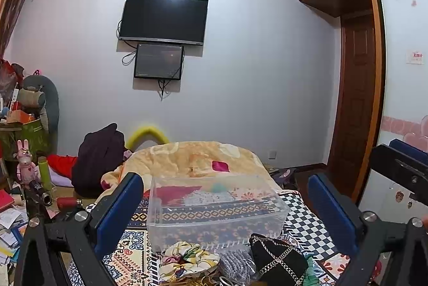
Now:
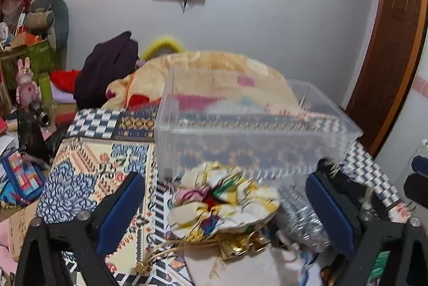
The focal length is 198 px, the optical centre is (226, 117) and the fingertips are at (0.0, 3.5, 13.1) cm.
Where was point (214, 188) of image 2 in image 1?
[183, 256]
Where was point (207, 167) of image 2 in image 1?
[179, 244]
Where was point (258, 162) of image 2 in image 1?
[217, 238]
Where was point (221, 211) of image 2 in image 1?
[185, 266]
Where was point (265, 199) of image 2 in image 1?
[210, 260]
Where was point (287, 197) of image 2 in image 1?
[229, 258]
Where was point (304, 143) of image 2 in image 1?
[254, 221]
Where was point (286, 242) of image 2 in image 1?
[228, 284]
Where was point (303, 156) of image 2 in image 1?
[253, 230]
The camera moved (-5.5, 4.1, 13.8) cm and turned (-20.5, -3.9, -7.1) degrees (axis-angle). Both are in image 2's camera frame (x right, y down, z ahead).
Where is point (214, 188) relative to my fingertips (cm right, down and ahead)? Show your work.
Same point in image 1: (183, 256)
Lens distortion: too large to triangulate
Estimated depth ≈ 16.1 cm
Right of the camera ≈ -1.0 cm
Down from the camera ≈ 6.0 cm
Offset = (right, down, depth) − fingertips = (-1.0, 6.0, 16.1) − (0.0, 3.5, 13.1) = (-1.0, 2.5, 3.0) cm
Between the fingers? no
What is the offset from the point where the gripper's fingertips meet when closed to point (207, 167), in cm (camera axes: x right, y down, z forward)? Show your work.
Same point in image 1: (179, 244)
Lens distortion: too large to triangulate
Estimated depth ≈ 17.7 cm
Right of the camera = (x − centre x) × depth / focal length = (207 − 226) × 17.7 / 198 = -1.7 cm
Down from the camera = (y − centre y) × depth / focal length = (167 − 117) × 17.7 / 198 = 4.5 cm
Offset = (right, down, depth) − fingertips = (-1.7, 4.5, 17.7) − (0.0, 3.5, 13.1) = (-1.7, 1.0, 4.6) cm
Between the fingers? no
